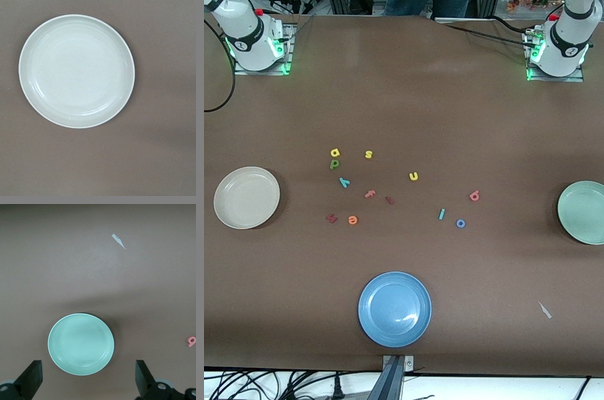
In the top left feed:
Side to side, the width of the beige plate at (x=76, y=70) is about 20.0 centimetres.
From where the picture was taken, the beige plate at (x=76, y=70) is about 48.6 centimetres away.
